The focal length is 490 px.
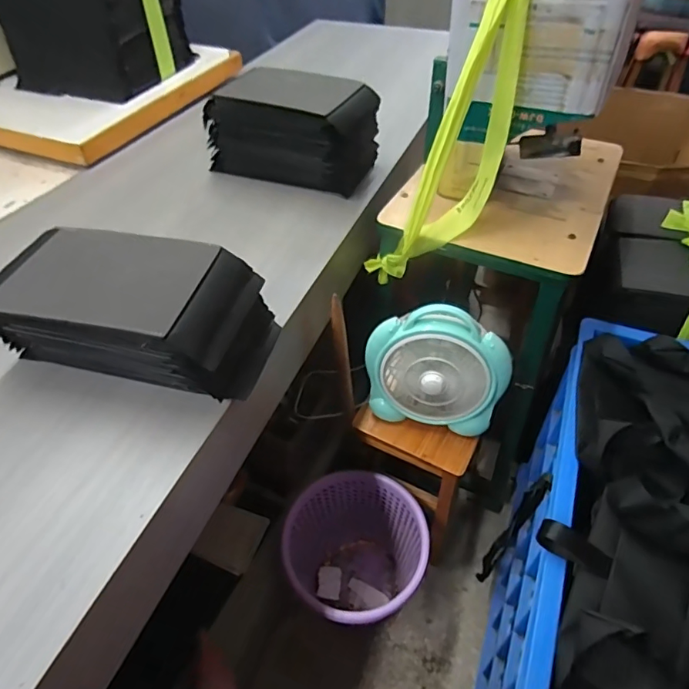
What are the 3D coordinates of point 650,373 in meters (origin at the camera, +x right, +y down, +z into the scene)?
(0.451, 0.043, 0.720)

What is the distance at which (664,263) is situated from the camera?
0.867 metres

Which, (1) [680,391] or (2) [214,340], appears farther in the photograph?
(1) [680,391]

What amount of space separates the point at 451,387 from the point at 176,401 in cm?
45.9

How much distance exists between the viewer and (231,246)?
0.820 m

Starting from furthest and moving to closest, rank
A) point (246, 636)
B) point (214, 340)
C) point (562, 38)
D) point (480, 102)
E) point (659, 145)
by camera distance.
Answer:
point (659, 145) > point (246, 636) > point (480, 102) > point (562, 38) > point (214, 340)

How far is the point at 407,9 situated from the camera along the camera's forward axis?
2.130m

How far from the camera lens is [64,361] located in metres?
0.592

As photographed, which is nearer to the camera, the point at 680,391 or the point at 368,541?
the point at 680,391

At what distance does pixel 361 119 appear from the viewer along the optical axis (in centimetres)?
82.6

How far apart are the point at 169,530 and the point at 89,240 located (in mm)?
338

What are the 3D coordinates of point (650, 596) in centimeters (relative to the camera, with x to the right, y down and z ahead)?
(34.0, 28.0, 54.2)

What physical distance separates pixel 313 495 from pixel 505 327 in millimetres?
1002

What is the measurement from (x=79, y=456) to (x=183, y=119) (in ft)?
2.837

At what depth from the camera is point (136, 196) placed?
931 millimetres

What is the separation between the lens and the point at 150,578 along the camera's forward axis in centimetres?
51.0

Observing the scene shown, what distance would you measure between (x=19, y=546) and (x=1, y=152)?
0.939 metres

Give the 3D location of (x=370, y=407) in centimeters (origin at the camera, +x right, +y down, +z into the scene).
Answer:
(4.9, 11.9, 92.3)

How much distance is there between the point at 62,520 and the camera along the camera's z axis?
1.614 feet

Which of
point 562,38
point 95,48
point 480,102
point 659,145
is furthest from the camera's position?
point 659,145

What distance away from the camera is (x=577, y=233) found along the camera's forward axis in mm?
775

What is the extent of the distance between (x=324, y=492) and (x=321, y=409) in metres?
0.171

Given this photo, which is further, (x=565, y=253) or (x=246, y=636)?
(x=246, y=636)
